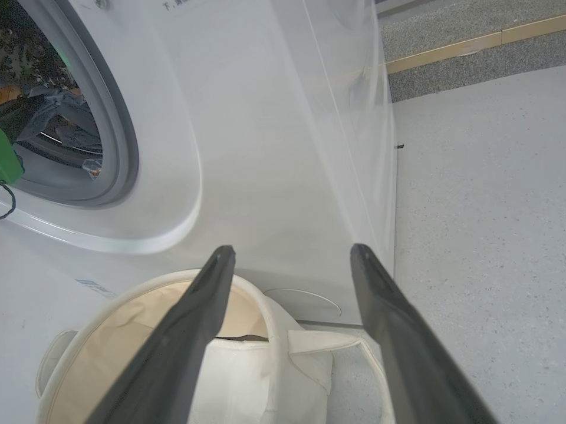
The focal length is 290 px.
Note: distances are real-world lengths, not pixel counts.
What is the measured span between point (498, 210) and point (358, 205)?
35.1cm

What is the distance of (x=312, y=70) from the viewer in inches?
6.79

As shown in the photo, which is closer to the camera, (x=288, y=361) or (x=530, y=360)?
(x=288, y=361)

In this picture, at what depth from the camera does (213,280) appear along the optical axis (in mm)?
87

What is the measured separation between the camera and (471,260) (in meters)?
0.427

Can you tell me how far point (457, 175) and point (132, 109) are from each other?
0.554 metres

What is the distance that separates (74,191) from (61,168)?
0.046 m

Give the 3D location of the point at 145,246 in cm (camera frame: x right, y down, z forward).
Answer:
(-18.0, 4.5, 38.5)

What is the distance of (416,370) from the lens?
6.3 cm

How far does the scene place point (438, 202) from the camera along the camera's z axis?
1.713ft

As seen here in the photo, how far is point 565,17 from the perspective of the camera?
1.831ft

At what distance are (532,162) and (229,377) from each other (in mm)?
610

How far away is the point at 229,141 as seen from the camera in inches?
7.62

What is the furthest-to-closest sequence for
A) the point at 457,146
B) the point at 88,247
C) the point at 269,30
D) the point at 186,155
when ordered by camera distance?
the point at 457,146
the point at 88,247
the point at 186,155
the point at 269,30

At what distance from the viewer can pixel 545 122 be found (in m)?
0.540

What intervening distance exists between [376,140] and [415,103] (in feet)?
1.628

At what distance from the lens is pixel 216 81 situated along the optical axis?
16.1 centimetres

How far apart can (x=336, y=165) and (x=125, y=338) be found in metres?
0.380

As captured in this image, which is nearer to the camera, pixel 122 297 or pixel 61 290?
pixel 122 297

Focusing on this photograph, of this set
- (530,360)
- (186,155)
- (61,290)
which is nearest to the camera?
(186,155)

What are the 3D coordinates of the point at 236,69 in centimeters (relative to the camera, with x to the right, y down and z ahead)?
(-2.5, -7.5, 15.3)

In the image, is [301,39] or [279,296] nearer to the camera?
[301,39]

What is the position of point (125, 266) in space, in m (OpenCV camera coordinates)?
(-0.238, 0.082, 0.443)
